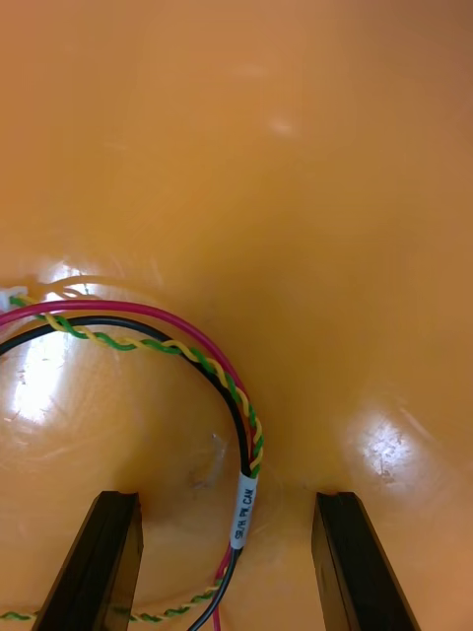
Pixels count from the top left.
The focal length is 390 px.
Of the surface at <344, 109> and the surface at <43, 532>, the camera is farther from the surface at <43, 532>.
